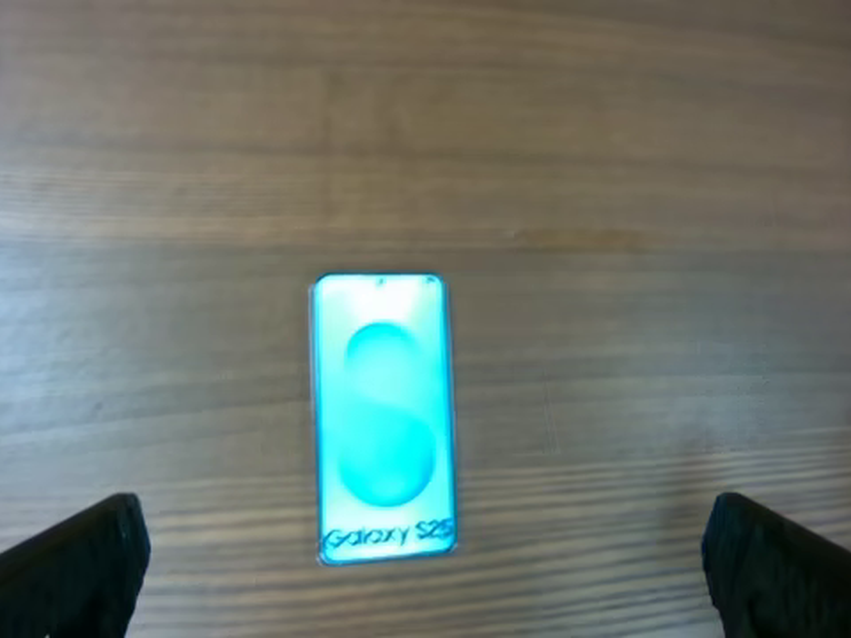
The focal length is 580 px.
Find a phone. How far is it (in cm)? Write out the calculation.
Pixel: (380, 312)
Endpoints: (379, 275), (388, 557)
Span in the image = √((388 − 379)² + (557 − 275)²) = 282 px
True span ≈ 14.3 cm
Depth = focal length × true span ÷ span in the image = 580 × 14.3 ÷ 282 = 29.4 cm
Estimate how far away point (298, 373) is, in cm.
29.5
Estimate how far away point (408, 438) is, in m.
0.30
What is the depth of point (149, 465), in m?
0.27
